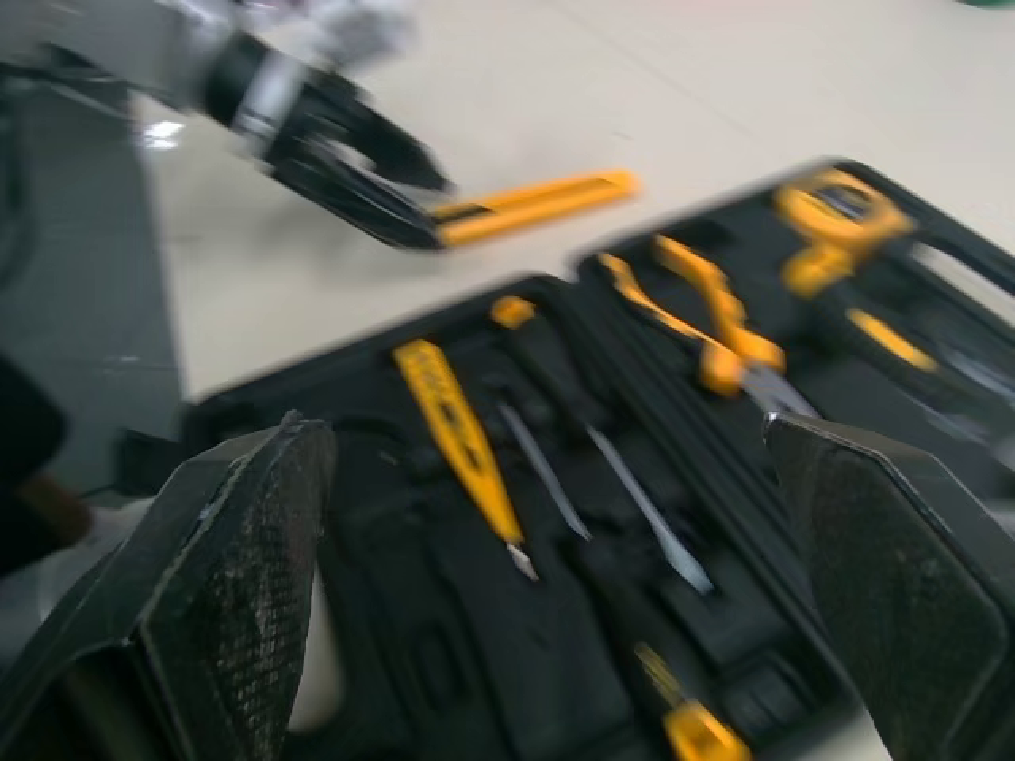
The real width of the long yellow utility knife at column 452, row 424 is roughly 1.6 cm.
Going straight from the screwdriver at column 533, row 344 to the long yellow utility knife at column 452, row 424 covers 5.4 cm.
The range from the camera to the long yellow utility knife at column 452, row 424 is 26.9 cm.
